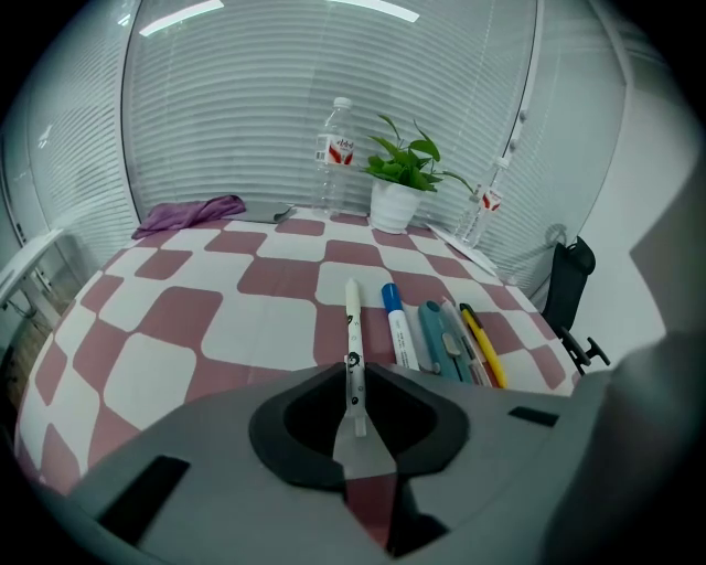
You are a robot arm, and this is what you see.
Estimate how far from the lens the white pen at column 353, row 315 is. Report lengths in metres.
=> around 0.143m
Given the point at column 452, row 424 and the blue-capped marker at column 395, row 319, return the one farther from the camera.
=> the blue-capped marker at column 395, row 319
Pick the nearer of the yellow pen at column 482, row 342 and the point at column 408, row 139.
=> the yellow pen at column 482, row 342
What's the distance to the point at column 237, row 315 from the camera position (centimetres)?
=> around 13.0cm
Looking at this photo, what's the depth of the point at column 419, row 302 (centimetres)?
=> around 18.7cm
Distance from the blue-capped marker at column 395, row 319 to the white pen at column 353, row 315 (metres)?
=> around 0.038m
